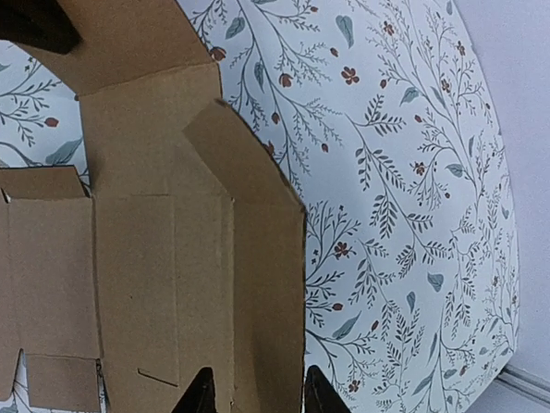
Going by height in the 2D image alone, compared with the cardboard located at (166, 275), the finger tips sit lower.
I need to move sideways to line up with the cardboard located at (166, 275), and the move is 48 mm to the left.
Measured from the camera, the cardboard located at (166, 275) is 160 mm away.
